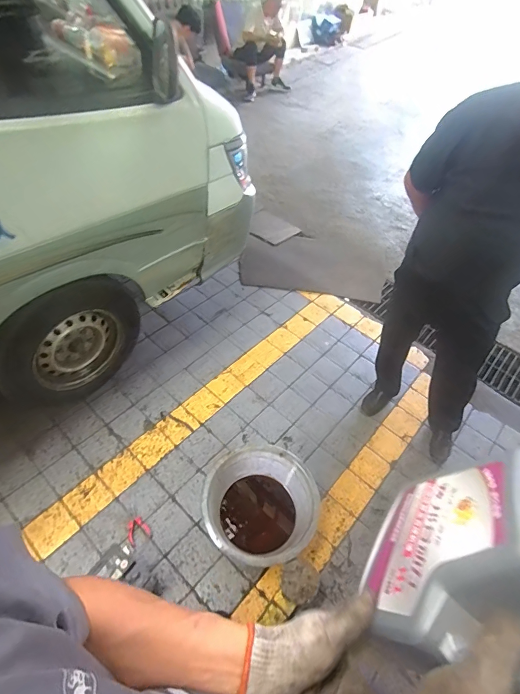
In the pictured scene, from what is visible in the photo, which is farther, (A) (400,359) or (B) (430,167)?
(A) (400,359)

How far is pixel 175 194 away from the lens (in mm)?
1514

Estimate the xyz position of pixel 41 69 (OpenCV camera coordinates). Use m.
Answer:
(-1.114, -1.417, 1.916)

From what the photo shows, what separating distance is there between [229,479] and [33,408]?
3.076 feet

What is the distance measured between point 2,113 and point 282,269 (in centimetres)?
186.2

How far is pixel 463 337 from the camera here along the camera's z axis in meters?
1.43

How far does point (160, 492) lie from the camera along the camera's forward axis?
157.9 centimetres

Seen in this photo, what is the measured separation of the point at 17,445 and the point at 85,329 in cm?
58.8

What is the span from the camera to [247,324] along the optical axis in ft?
7.35

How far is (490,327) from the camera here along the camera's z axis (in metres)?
1.33

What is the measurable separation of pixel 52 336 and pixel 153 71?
1.02 m

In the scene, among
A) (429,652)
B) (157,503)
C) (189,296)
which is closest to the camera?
(429,652)

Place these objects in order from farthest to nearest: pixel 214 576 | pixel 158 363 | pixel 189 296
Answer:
pixel 189 296 > pixel 158 363 > pixel 214 576

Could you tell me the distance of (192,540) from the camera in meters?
1.45

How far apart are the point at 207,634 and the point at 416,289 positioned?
1.34m

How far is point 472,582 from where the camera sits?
0.33m

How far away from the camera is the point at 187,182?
1.51m

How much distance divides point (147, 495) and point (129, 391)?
540 mm

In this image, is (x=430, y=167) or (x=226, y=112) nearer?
(x=430, y=167)

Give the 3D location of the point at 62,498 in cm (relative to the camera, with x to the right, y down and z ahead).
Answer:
(-80.4, 61.6, 152.4)

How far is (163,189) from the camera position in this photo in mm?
1461

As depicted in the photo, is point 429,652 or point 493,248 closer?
point 429,652

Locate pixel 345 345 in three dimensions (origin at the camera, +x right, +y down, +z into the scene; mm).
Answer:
(501, -7, 2195)
